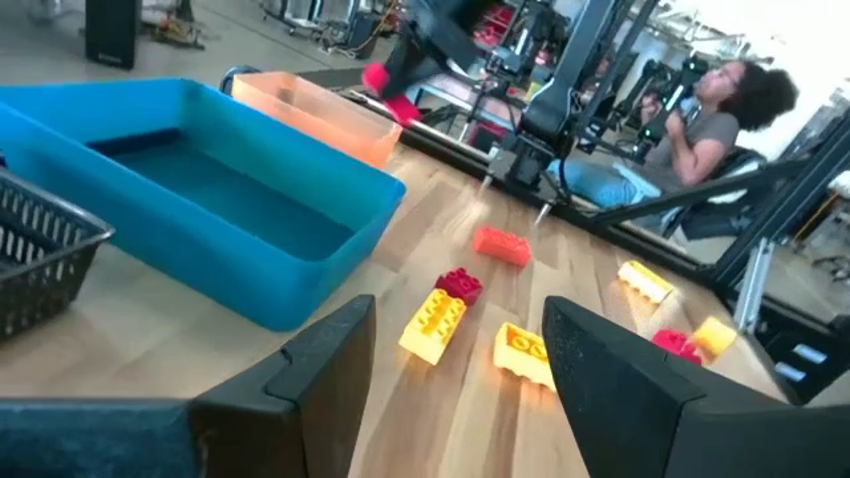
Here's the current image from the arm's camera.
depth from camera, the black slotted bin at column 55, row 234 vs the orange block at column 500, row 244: closer
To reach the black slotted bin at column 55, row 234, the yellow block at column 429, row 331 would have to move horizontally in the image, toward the left.
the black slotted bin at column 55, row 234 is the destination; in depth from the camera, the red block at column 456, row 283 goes closer
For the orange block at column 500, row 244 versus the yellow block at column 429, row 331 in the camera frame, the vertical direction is up.
